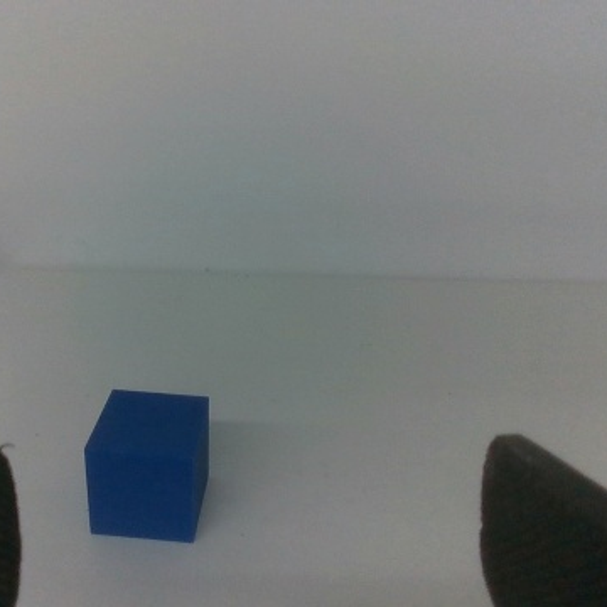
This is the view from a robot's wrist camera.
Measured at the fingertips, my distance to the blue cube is twenty-three centimetres.
